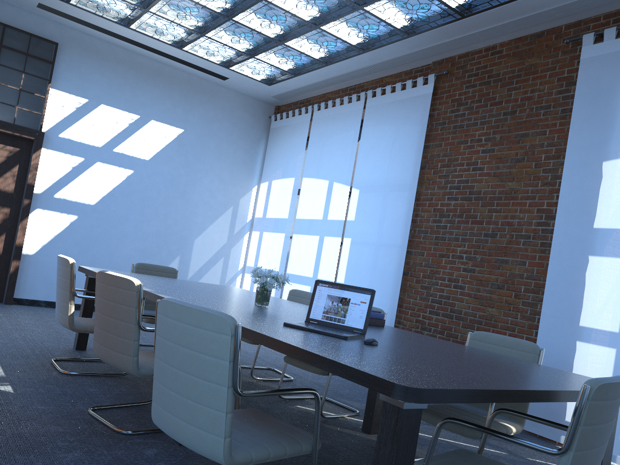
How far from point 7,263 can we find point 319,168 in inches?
182

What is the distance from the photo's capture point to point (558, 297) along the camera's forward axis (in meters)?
4.89

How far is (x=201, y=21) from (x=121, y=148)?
2.47 meters

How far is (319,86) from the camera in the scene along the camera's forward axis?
8294mm

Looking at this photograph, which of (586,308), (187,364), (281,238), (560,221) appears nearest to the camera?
(187,364)

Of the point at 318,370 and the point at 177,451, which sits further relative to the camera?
the point at 318,370

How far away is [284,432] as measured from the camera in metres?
2.39

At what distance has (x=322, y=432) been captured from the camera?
3.90m

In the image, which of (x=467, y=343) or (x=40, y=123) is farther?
(x=40, y=123)

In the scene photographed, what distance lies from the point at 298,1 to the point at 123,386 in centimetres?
433

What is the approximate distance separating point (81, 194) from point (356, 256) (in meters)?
4.16

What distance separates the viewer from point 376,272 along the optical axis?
6.83 metres

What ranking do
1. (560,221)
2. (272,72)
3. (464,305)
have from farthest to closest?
(272,72), (464,305), (560,221)

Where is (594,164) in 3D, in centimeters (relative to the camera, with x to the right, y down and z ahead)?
(255, -80, 482)

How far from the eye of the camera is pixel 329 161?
315 inches

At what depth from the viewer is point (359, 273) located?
7082 millimetres

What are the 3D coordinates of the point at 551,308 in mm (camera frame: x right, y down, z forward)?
(2219, 501, 4922)

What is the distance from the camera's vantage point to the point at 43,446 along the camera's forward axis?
2788mm

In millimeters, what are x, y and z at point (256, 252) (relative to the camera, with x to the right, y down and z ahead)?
(-928, -30, 9290)

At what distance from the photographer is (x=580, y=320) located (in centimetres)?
470

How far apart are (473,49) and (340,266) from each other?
317 cm

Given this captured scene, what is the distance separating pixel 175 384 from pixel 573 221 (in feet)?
13.5

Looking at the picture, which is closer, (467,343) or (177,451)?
(177,451)
